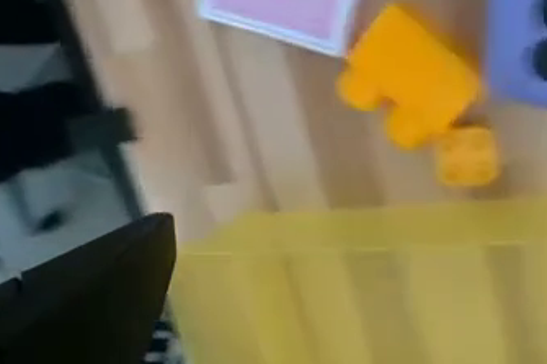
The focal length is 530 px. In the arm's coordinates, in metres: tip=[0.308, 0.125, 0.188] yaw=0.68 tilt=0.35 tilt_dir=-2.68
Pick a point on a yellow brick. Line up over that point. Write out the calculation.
Yellow brick: pixel (407, 71)
Where the gripper would land: (460, 92)
Error right in the picture ≈ -0.026 m
Error up in the picture ≈ 0.009 m
Picture right, in the arm's axes = (cos(yaw), sin(yaw)) = (cos(0.68), sin(0.68)) = (0.778, 0.629)
Picture up, in the arm's axes = (-sin(yaw), cos(yaw)) = (-0.629, 0.778)
Move = error right × picture right + error up × picture up = -0.026 × (0.778, 0.629) + 0.009 × (-0.629, 0.778) = (-0.026, -0.009) m
Target = tip + move = (0.308, 0.125) + (-0.026, -0.009) = (0.282, 0.116) m
Distance to move = √((-0.026)² + (-0.009)²) = 0.028 m
Lined up before moving (within 0.02 m)? 0.028 ≥ 0.02, so no
